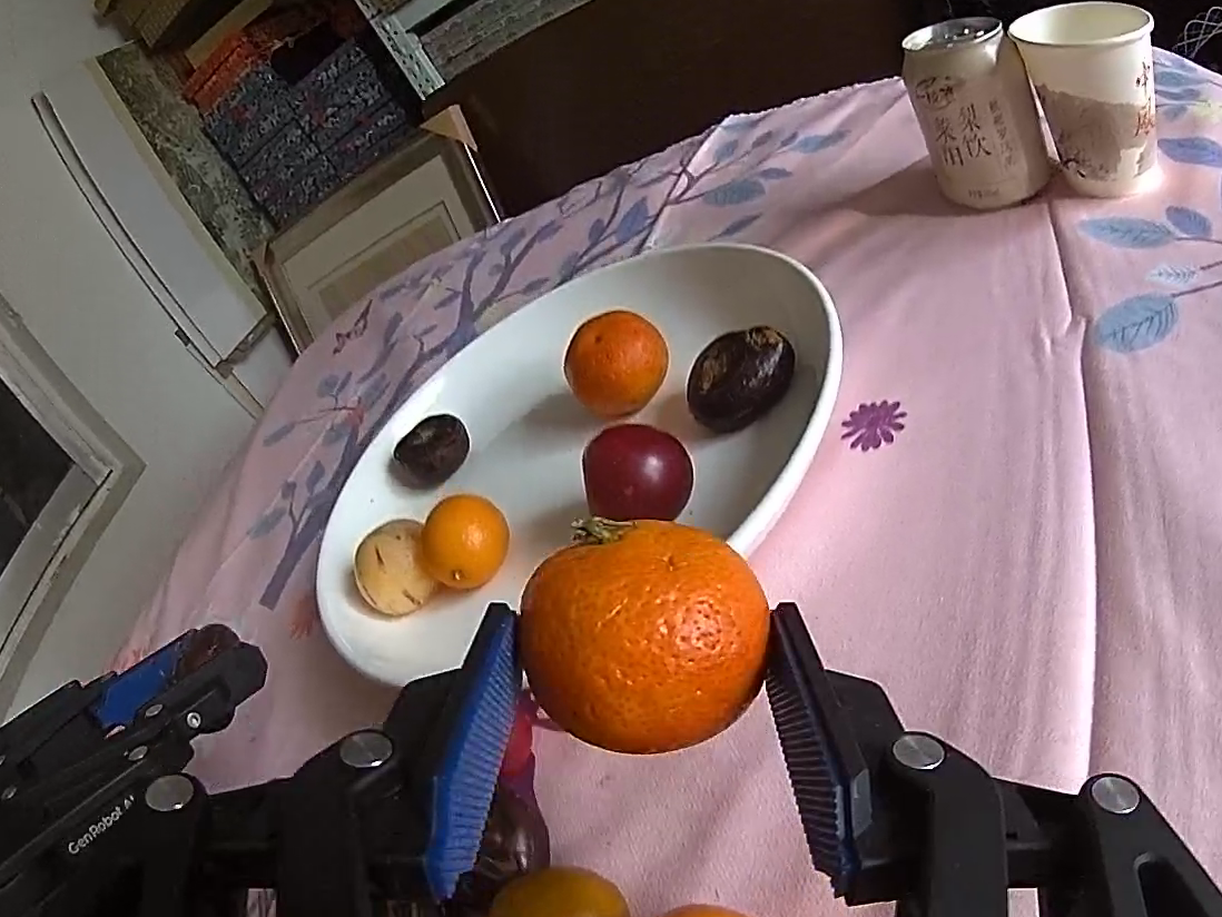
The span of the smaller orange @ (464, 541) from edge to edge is 34 millimeters.
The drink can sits 257 millimeters from the camera.
